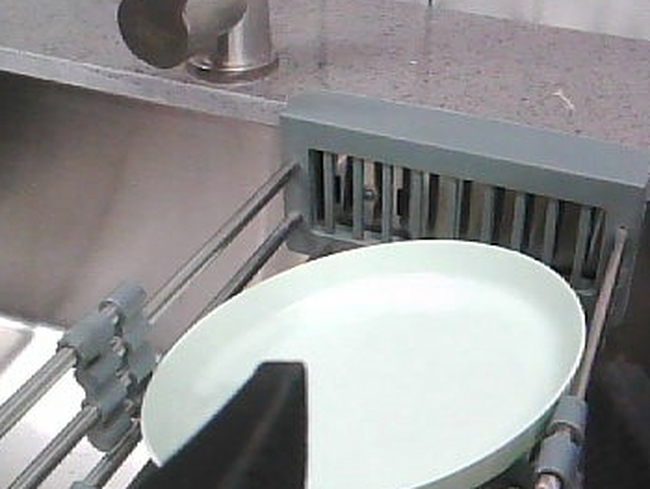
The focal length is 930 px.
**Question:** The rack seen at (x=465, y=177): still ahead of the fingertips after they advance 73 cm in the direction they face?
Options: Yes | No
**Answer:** No

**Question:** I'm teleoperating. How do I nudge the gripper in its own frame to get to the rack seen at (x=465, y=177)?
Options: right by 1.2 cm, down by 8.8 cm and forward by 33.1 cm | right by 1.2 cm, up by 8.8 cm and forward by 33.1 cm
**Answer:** right by 1.2 cm, down by 8.8 cm and forward by 33.1 cm

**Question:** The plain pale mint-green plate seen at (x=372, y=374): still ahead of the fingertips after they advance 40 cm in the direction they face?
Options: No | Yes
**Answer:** No

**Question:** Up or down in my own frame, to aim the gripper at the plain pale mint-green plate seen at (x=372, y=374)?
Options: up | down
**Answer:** down

